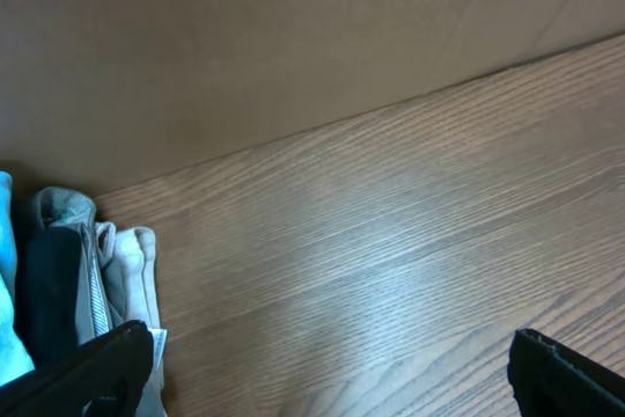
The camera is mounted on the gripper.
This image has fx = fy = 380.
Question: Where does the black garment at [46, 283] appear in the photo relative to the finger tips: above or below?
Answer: above

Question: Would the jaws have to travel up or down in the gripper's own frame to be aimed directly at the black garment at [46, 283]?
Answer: down

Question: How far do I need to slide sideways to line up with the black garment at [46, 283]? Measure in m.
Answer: left: 0.197

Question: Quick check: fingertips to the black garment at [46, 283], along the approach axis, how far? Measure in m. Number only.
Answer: 0.137

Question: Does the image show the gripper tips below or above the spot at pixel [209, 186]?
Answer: below

